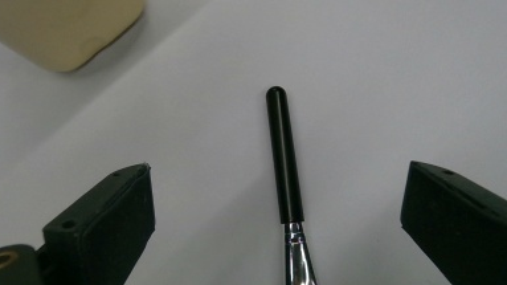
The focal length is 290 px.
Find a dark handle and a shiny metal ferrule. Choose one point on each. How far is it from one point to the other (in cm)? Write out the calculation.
Dark handle: pixel (277, 104), depth ≈ 15.6 cm
Shiny metal ferrule: pixel (297, 261), depth ≈ 13.9 cm
Offset in the image plane ≈ 8.0 cm
Depth offset = 15.6 - 13.9 = 1.7 cm
Straight-line distance = √(offset in the image plane² + depth offset²) = √(8.0² + 1.7²) = 8.2 cm
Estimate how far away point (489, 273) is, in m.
0.065
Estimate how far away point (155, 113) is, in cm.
17.5
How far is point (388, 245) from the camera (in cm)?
14.1
